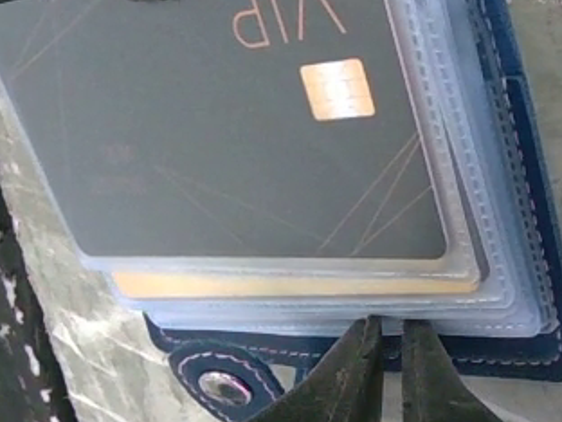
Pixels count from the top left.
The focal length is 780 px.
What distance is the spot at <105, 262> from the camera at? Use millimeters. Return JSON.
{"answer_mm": 173}
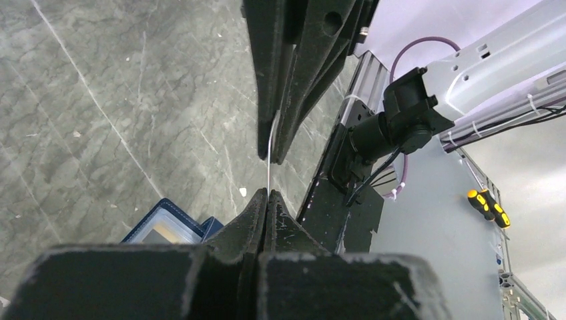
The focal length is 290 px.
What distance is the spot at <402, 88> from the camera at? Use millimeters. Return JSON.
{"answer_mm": 370}
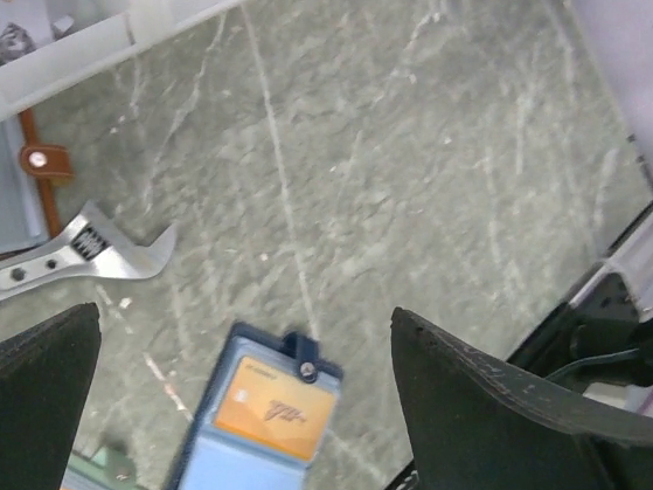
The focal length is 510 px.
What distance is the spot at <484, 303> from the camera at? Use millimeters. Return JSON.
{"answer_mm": 508}
